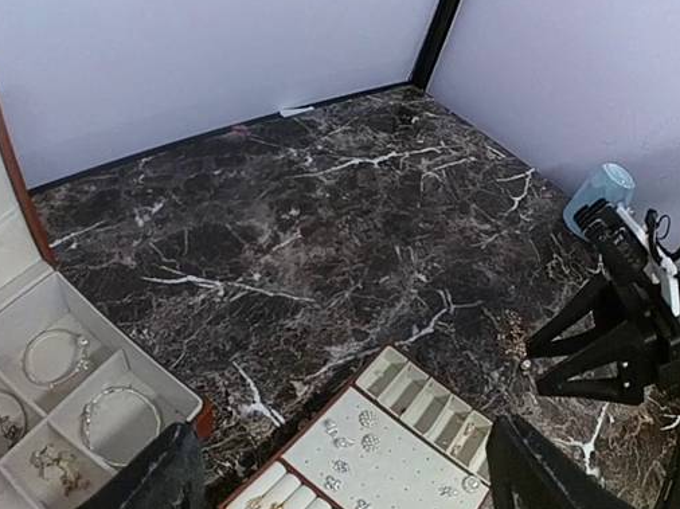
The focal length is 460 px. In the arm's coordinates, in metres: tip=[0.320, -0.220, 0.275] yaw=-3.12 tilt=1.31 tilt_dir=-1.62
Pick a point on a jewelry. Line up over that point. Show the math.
Jewelry: pixel (81, 364)
Spot straight below the gripper: below the picture
Error right in the picture ≈ -0.157 m
Error up in the picture ≈ 0.127 m
Picture right, in the arm's axes = (cos(yaw), sin(yaw)) = (cos(-3.12), sin(-3.12)) = (-1.000, -0.022)
Picture up, in the arm's axes = (-sin(yaw), cos(yaw)) = (0.022, -1.000)
Move = error right * picture right + error up * picture up = -0.157 * (-1.000, -0.022) + 0.127 * (0.022, -1.000) = (0.160, -0.124) m
Target = tip + move = (0.320, -0.220) + (0.160, -0.124) = (0.480, -0.344) m
Length of the move = sqrt(0.160^2 + (-0.124)^2) = 0.202 m
Already lined up (within 0.02 m)? 0.202 >= 0.02, so no
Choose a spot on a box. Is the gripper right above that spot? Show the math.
Box: pixel (18, 353)
Spot straight below the gripper: below the picture
Error right in the picture ≈ -0.216 m
Error up in the picture ≈ 0.121 m
Picture right, in the arm's axes = (cos(yaw), sin(yaw)) = (cos(-3.12), sin(-3.12)) = (-1.000, -0.022)
Picture up, in the arm's axes = (-sin(yaw), cos(yaw)) = (0.022, -1.000)
Move = error right * picture right + error up * picture up = -0.216 * (-1.000, -0.022) + 0.121 * (0.022, -1.000) = (0.219, -0.116) m
Target = tip + move = (0.320, -0.220) + (0.219, -0.116) = (0.539, -0.336) m
Length of the move = sqrt(0.219^2 + (-0.116)^2) = 0.248 m
Lined up (within 0.02 m)? 0.248 >= 0.02, so no
